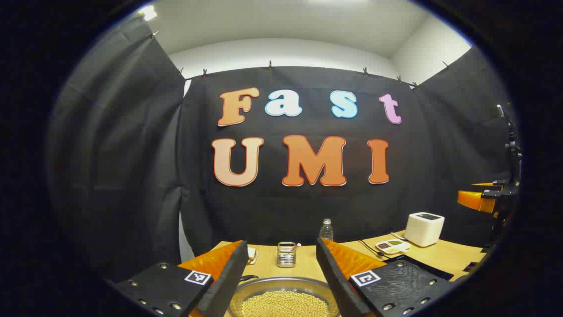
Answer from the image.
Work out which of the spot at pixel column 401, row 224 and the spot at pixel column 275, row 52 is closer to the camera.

spot at pixel column 401, row 224

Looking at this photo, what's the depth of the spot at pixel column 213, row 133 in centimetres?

92

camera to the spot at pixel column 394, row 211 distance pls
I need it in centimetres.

80

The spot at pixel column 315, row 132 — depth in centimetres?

90

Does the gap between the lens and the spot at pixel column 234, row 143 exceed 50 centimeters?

Yes

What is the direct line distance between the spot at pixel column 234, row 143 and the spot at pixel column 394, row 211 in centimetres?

114

